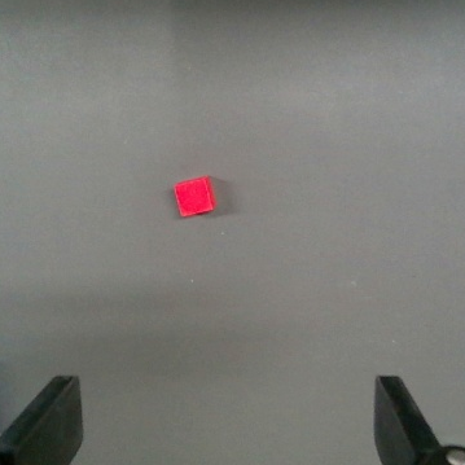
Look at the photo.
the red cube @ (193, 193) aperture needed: 44 mm
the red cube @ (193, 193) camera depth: 576 mm
